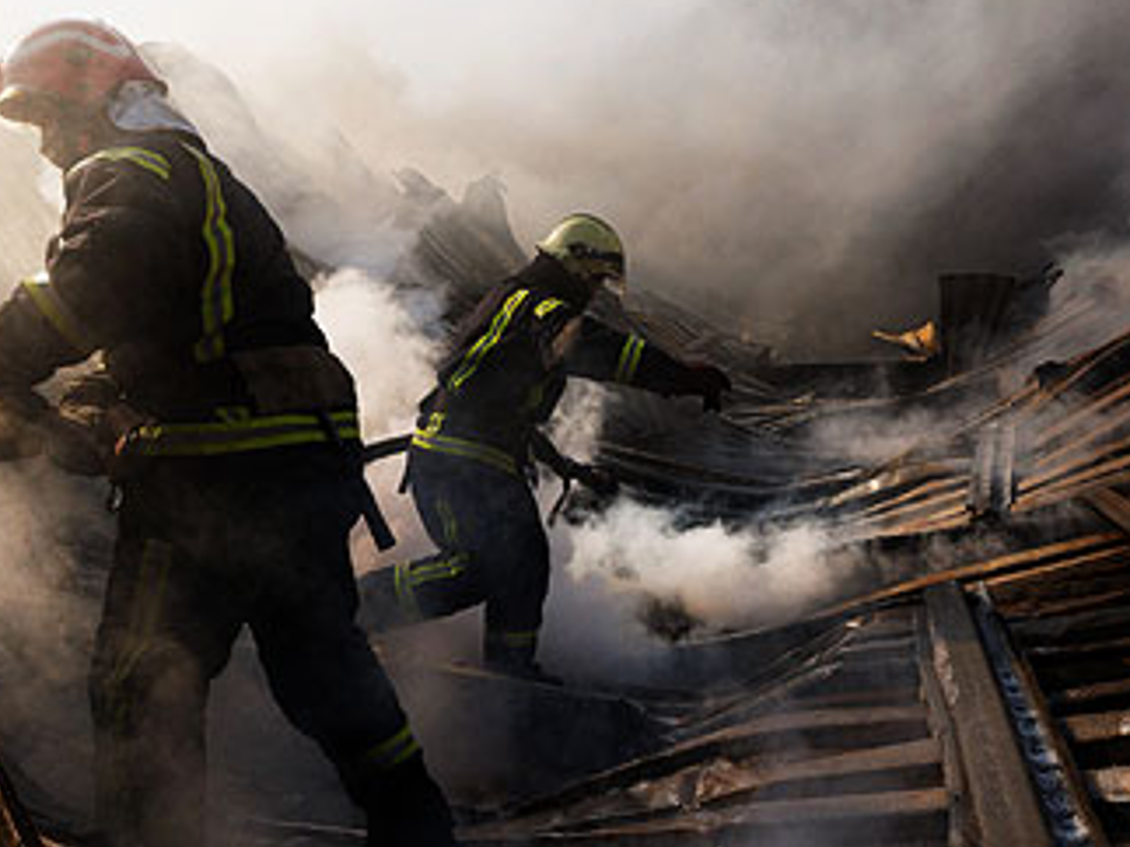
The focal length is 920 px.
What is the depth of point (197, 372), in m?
1.871
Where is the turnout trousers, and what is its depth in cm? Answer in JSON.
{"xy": [201, 614], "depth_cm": 195.7}
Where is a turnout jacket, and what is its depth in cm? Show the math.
Position in the image: (173, 302)
Opposite edges: (68, 204), (355, 442)
Apparent size = √((355 - 68)² + (442 - 204)²) = 373 px
Real size ≈ 74.1 cm
Distance from the camera = focal length × real size / apparent size = 920 × 74.1 / 373 = 182.8 cm
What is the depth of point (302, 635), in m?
1.873
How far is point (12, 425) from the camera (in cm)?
183.7
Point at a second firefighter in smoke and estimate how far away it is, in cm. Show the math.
Position in the image: (512, 439)
Opposite edges: (439, 617), (603, 222)
Apparent size = √((603 - 439)² + (617 - 222)²) = 428 px
Real size ≈ 144.9 cm
Distance from the camera = focal length × real size / apparent size = 920 × 144.9 / 428 = 311.5 cm
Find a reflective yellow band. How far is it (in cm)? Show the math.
Position in the image: (243, 435)
Opposite edges: (124, 446), (358, 425)
Apparent size = √((358 - 124)² + (446 - 425)²) = 235 px
Real size ≈ 47.7 cm
Distance from the camera = focal length × real size / apparent size = 920 × 47.7 / 235 = 186.7 cm
